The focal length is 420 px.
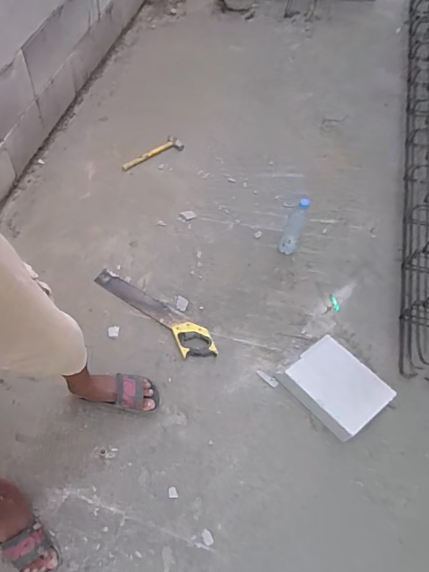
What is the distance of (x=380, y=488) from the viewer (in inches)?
50.26

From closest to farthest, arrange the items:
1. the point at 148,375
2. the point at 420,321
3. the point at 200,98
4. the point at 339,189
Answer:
the point at 148,375 < the point at 420,321 < the point at 339,189 < the point at 200,98

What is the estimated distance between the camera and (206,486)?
1.192 m

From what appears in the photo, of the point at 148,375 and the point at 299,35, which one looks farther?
the point at 299,35

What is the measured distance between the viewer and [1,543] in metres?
0.990

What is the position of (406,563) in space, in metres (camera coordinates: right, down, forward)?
(0.467, 0.721, 1.188)

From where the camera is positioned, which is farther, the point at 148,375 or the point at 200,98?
the point at 200,98

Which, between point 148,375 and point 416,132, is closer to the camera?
point 148,375

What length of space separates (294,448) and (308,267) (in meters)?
0.683

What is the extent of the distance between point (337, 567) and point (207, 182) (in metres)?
1.425

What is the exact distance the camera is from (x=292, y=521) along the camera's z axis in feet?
3.817

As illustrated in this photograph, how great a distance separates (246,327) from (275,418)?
32.1 cm

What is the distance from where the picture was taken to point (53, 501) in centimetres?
110.5

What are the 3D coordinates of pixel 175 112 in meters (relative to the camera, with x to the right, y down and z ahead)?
(-0.231, -0.847, 2.104)

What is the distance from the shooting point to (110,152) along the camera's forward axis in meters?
1.893

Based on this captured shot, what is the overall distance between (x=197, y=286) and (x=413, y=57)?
1826mm

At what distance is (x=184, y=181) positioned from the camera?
1852 millimetres

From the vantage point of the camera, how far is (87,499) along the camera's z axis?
3.674 ft

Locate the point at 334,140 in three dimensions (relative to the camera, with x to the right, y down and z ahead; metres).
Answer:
(0.503, -0.668, 2.139)

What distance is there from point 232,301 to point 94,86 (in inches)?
56.16

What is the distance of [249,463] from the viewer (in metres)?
1.234

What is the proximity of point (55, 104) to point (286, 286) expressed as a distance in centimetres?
133.9

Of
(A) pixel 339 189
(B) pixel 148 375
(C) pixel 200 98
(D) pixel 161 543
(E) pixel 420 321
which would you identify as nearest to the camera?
(D) pixel 161 543
